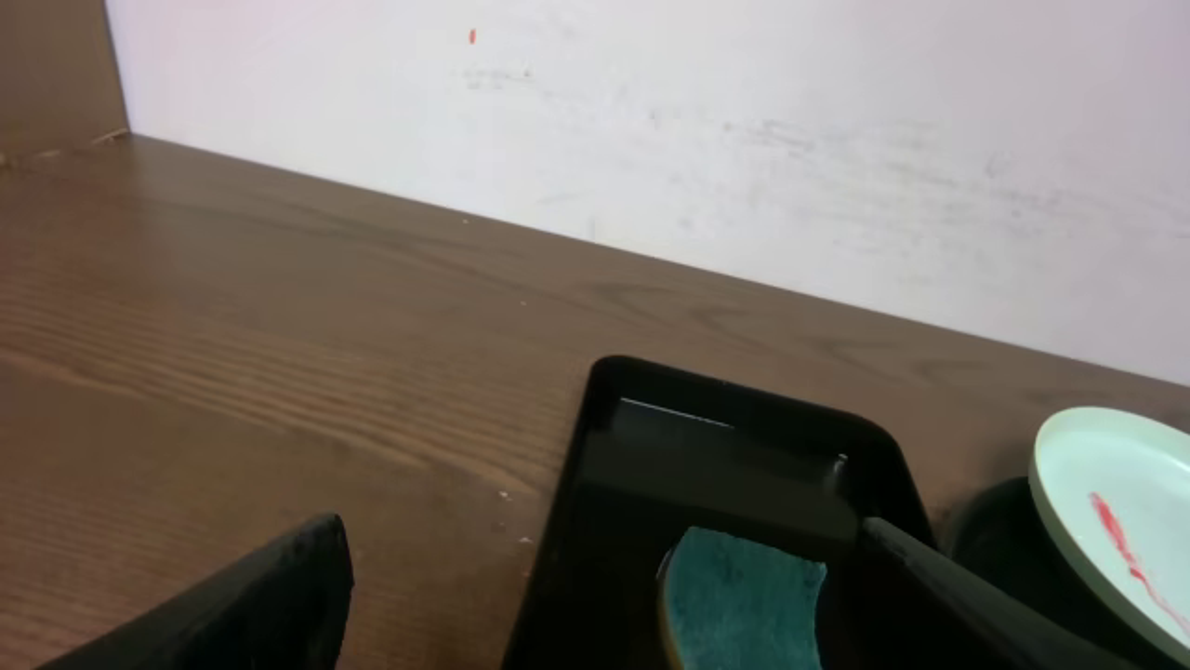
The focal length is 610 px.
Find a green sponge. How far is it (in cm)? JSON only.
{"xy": [740, 589], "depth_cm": 25.7}
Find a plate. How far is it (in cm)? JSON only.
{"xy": [1109, 471], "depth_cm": 39.1}
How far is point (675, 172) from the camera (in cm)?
55.1
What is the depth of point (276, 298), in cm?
42.1
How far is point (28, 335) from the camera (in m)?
0.341
